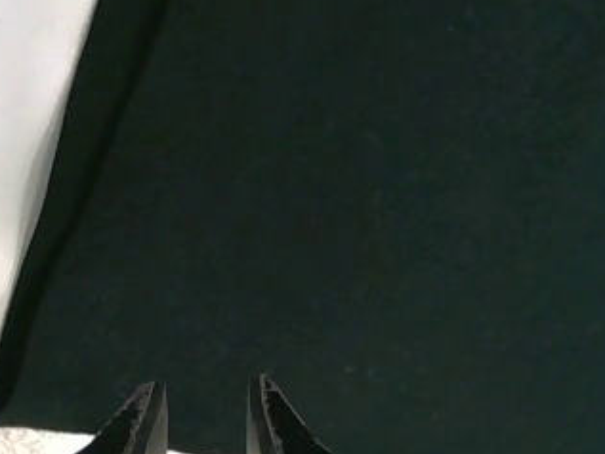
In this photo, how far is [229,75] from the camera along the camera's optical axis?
7.03 inches

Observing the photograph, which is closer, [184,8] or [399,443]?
[184,8]

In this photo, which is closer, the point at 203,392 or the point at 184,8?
the point at 184,8

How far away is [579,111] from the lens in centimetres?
22.7

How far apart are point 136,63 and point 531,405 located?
0.180 m

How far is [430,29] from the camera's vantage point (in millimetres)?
197

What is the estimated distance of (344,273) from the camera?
21.2 cm

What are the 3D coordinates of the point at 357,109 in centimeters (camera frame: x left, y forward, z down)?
(-1.3, 19.6, -2.9)

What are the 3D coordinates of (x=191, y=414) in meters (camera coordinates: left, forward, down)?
(0.032, 0.207, 0.054)

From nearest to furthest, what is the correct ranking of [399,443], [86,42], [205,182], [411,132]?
[86,42] < [205,182] < [411,132] < [399,443]

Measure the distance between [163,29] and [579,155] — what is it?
131mm

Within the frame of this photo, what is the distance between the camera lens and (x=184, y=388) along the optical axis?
0.203 m

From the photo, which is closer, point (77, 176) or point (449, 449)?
point (77, 176)

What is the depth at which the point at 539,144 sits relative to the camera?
0.736 feet

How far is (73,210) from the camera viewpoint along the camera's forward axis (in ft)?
0.568

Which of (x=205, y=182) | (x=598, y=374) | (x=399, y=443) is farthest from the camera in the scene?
(x=598, y=374)

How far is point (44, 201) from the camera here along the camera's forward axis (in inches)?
6.67

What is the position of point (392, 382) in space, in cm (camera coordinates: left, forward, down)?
(-2.8, 23.4, 4.9)

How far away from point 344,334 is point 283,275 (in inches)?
1.17

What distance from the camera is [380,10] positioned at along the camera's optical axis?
19.0 cm

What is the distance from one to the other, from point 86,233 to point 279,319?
6.1 centimetres

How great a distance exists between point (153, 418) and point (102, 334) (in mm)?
68

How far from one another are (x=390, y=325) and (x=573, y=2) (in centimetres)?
9.9
